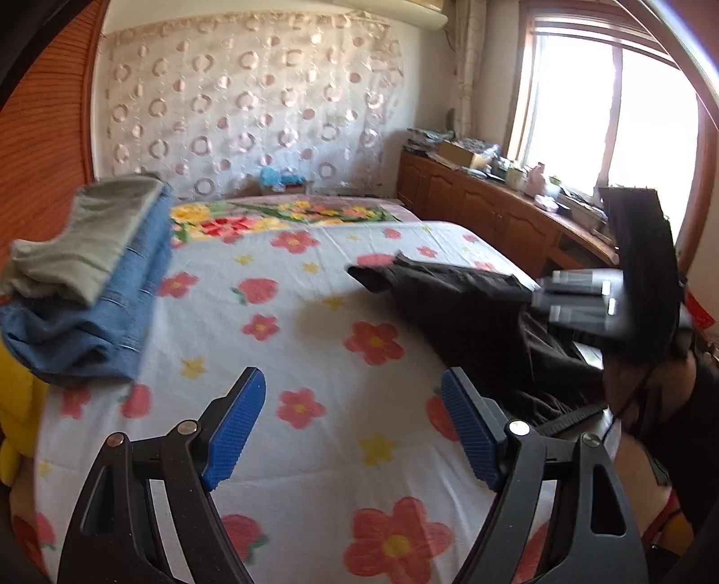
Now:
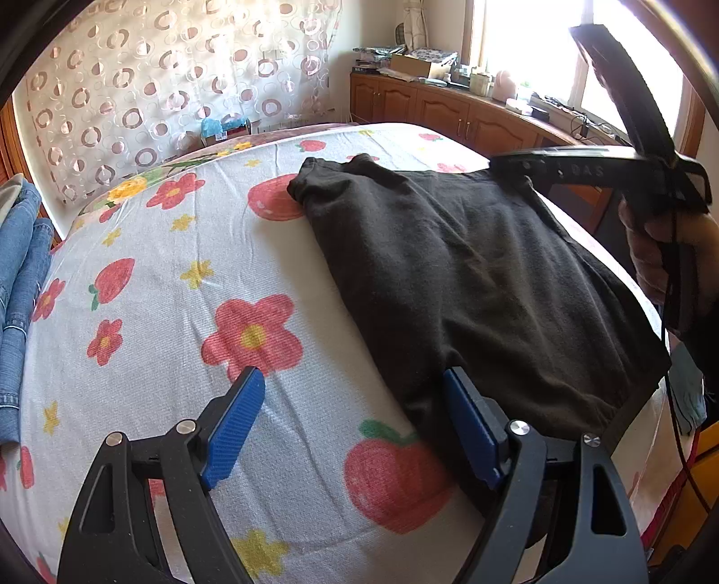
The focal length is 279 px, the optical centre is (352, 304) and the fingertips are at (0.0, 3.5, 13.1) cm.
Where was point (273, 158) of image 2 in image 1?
[368, 238]
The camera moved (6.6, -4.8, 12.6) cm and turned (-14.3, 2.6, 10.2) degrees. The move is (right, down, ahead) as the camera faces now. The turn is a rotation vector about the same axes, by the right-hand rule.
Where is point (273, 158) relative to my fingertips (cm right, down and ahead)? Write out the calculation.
In image 1: (368, 238)
Lens distortion: too large to triangulate
Estimated depth ≈ 27.6 cm
Right of the camera ≈ -8.9 cm
Down from the camera ≈ -16.5 cm
Offset = (right, down, depth) - fingertips = (-8.9, -16.5, 27.6) - (0.0, 3.5, 13.1) = (-8.9, -20.0, 14.5) cm
Between the fingers? no
